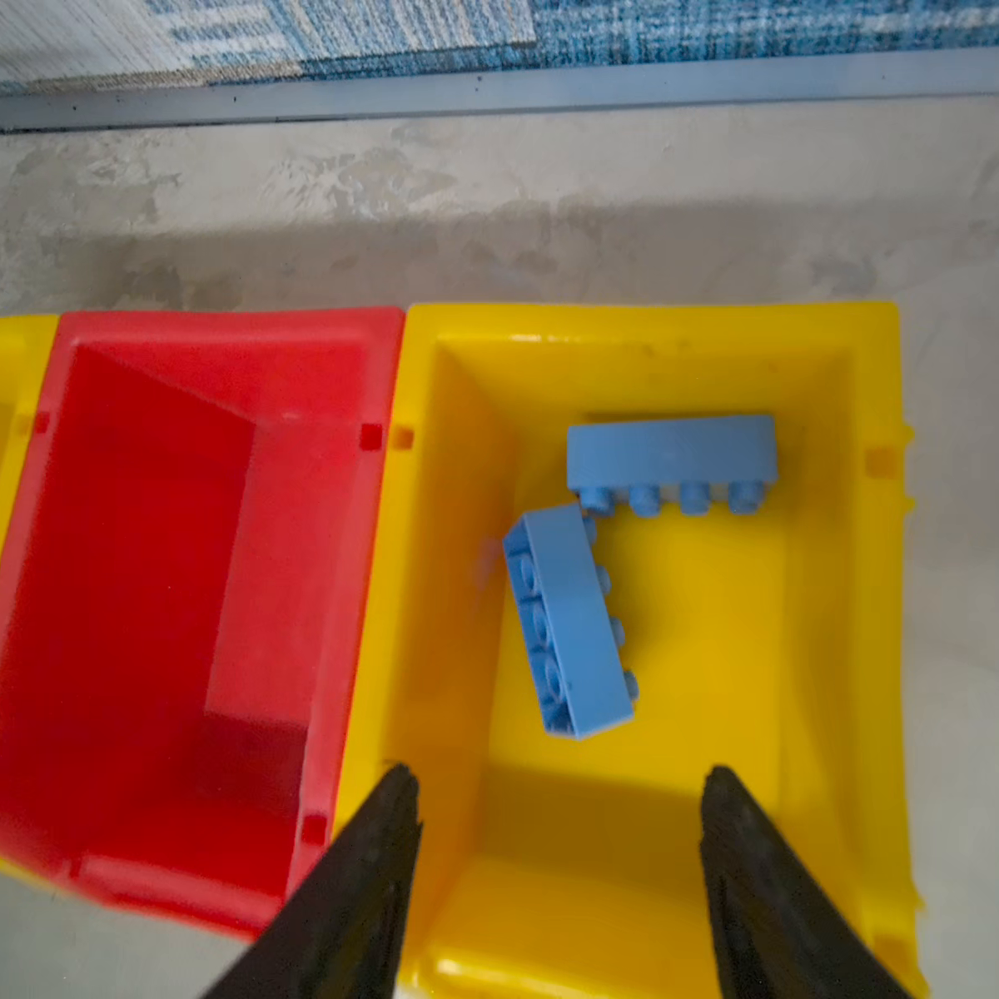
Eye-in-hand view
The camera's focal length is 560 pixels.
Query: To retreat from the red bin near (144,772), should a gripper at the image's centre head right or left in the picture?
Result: right
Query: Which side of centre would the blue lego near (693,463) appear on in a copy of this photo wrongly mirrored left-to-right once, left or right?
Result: left
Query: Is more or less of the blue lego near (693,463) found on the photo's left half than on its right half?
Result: less
